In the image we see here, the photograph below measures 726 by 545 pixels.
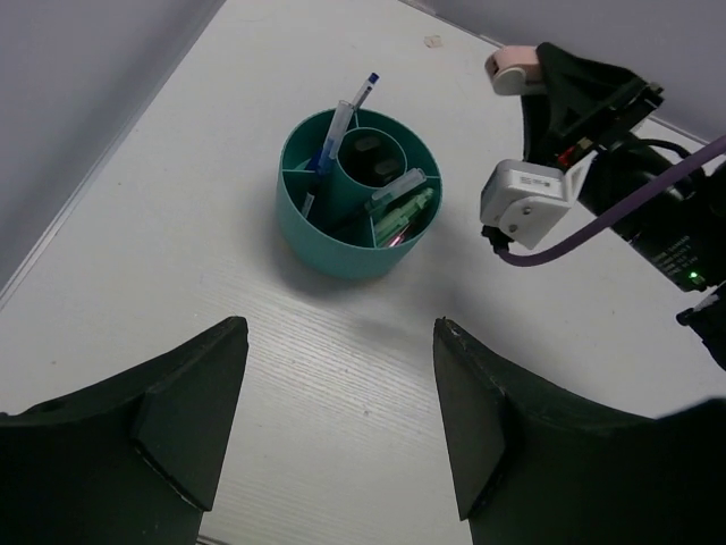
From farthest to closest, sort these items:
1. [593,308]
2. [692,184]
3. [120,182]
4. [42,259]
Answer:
[593,308] → [120,182] → [42,259] → [692,184]

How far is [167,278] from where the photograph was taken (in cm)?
41.4

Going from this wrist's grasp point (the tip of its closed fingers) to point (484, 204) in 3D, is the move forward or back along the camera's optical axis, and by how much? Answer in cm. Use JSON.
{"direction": "forward", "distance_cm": 13.3}

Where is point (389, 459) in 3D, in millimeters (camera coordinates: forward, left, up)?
(400, -32, -164)

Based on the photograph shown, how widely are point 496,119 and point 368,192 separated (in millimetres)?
330

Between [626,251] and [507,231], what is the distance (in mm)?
369

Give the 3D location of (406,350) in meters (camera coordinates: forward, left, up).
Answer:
(0.443, -0.052, -0.073)

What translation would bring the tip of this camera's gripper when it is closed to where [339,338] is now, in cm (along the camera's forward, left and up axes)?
(28.2, 0.9, -4.3)

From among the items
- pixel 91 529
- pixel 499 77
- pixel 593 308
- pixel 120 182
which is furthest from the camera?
pixel 593 308

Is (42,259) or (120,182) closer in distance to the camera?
(42,259)

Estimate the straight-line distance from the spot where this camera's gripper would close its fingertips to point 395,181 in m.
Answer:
0.220

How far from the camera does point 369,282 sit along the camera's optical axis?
1.514 ft

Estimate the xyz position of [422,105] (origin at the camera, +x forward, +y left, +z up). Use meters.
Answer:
(0.575, -0.088, 0.222)

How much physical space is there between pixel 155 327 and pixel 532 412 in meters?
0.384

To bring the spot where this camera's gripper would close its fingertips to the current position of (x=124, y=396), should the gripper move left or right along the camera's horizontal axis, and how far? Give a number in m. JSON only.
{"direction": "left", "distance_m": 0.037}

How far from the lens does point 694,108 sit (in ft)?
2.243

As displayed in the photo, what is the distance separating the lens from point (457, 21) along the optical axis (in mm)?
673

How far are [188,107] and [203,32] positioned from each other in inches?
4.61

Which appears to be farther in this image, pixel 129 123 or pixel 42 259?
pixel 129 123

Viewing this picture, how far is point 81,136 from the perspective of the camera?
1.458ft

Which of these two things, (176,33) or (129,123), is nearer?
(129,123)

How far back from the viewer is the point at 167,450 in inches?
3.50

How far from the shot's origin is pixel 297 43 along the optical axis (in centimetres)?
56.2

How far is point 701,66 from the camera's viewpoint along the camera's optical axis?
62.8 cm

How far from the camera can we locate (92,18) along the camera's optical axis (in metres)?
0.404

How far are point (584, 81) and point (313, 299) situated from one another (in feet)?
0.954

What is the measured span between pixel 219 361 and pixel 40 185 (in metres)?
0.410
